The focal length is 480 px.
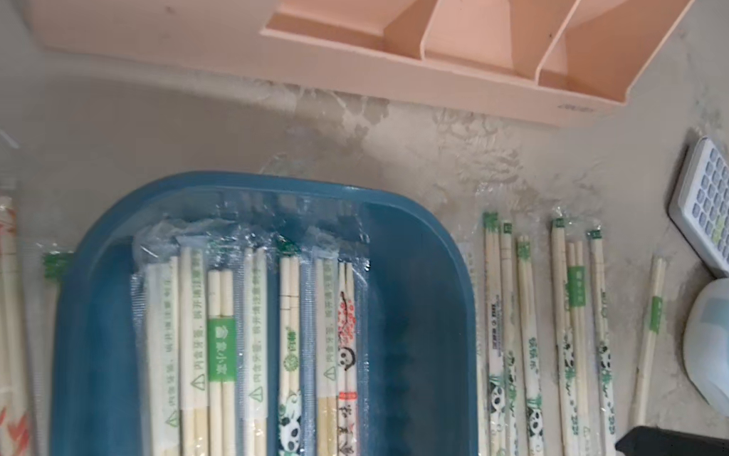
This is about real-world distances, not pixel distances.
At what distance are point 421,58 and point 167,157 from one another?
0.410 feet

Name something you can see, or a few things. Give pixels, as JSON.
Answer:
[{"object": "dark teal-blue shallow plastic tray", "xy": [78, 345]}]

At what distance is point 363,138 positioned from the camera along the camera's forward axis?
0.885 feet

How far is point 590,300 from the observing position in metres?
0.34

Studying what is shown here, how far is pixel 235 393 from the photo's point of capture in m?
0.21

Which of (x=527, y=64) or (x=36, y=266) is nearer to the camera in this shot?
(x=36, y=266)

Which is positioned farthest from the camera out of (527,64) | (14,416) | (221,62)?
(527,64)

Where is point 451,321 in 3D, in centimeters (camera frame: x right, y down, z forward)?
(3.7, 3.9, 20.5)

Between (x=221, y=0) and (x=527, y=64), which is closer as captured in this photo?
(x=221, y=0)

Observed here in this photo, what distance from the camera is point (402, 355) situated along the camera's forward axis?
23.1 cm

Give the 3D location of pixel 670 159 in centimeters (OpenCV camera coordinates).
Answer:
(25.6, -5.1, 42.0)

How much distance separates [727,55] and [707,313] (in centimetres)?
24.7

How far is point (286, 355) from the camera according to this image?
0.22m

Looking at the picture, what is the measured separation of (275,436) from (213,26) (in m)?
0.17

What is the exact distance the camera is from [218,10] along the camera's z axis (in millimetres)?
179

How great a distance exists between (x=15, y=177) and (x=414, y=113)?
0.658 feet

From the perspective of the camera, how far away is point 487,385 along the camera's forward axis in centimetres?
28.1

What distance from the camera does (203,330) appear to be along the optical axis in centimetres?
20.5
